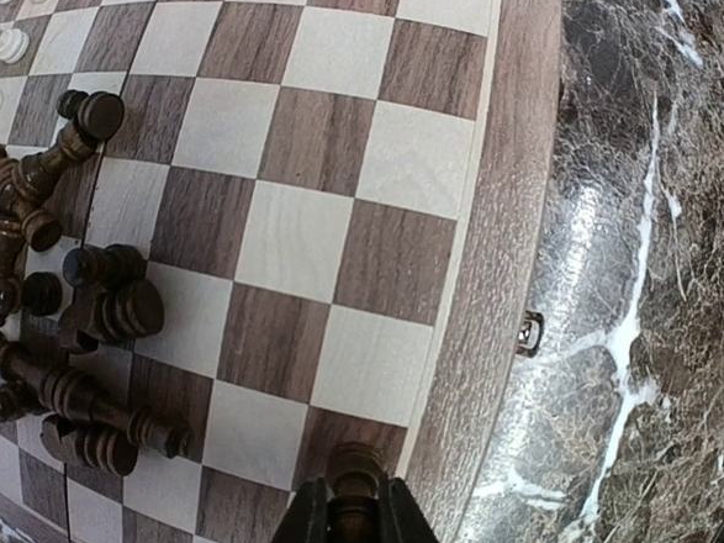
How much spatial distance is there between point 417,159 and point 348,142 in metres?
0.02

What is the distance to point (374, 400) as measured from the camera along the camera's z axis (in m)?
0.12

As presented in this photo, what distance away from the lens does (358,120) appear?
0.12m

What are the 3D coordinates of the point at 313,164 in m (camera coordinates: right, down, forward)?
(-0.014, -0.031, 0.119)

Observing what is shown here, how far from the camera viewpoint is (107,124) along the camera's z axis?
0.12 metres

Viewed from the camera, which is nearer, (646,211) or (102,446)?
(102,446)

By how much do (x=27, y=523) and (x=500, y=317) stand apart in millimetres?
215

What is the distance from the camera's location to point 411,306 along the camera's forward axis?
11.8 cm

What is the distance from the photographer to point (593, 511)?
0.14 metres

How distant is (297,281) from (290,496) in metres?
0.07

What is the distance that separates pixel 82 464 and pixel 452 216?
14.1 centimetres

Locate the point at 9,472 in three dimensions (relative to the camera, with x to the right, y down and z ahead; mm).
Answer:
(-154, 89, 125)

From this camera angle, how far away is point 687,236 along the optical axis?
5.36 inches

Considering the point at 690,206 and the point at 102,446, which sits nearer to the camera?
the point at 102,446

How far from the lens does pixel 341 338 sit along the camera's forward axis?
0.12 meters

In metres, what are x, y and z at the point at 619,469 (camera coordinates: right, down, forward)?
(0.106, 0.080, 0.138)

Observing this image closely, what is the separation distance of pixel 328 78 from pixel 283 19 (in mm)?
28

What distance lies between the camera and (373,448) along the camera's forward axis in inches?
4.63

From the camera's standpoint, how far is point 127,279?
114 mm

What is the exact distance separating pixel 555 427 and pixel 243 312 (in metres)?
0.12

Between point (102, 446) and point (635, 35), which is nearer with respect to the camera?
point (102, 446)
